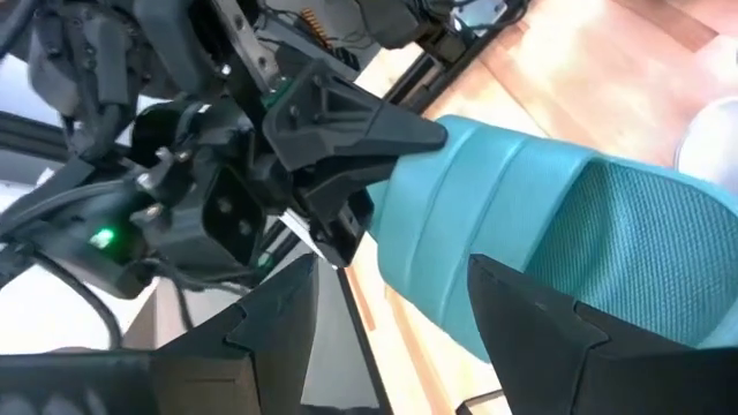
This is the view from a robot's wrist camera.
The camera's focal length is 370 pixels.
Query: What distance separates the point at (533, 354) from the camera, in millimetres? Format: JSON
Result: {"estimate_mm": 77}
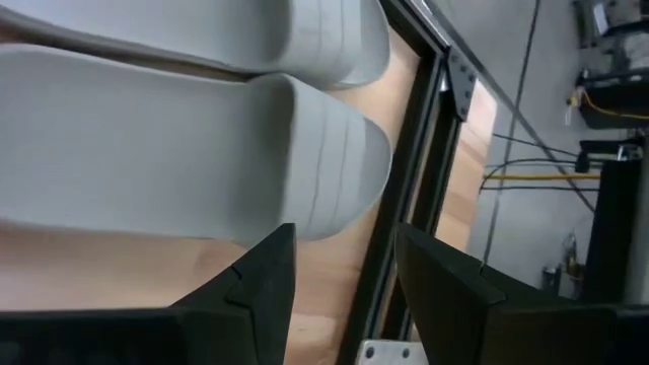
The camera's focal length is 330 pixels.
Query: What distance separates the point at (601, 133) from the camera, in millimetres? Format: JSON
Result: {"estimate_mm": 3622}
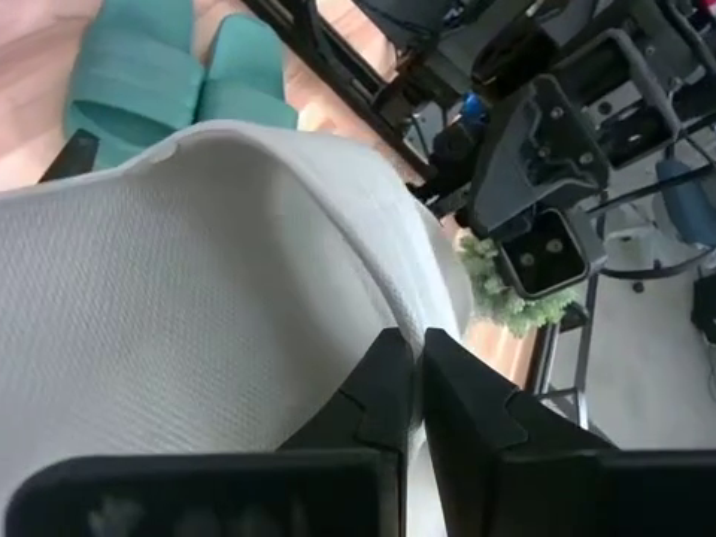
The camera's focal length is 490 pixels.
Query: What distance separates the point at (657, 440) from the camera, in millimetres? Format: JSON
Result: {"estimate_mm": 2404}
